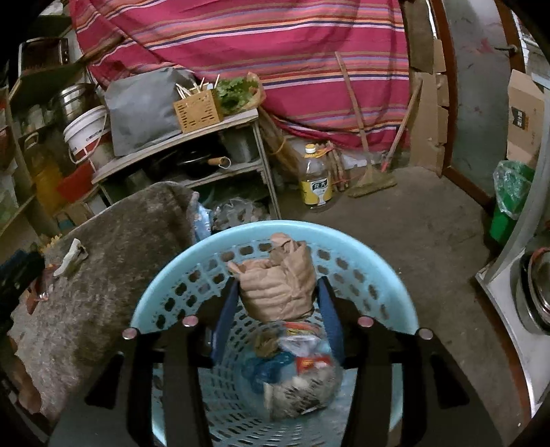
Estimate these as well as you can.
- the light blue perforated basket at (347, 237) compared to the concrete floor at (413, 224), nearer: The light blue perforated basket.
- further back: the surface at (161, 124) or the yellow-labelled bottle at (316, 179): The yellow-labelled bottle at (316, 179).
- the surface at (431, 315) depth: 53.9 centimetres.
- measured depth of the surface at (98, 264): 26.1 centimetres.
